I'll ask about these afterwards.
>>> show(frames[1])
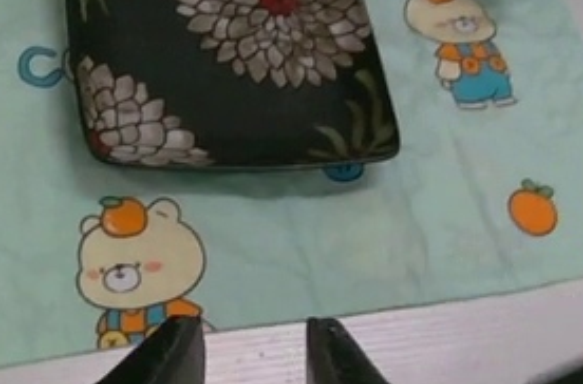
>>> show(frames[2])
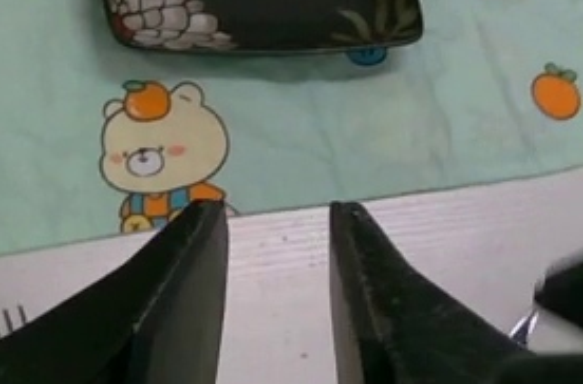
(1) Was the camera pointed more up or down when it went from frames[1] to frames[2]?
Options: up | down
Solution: down
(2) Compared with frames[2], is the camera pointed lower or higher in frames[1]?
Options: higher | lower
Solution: higher
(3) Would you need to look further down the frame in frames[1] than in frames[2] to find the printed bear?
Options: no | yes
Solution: yes
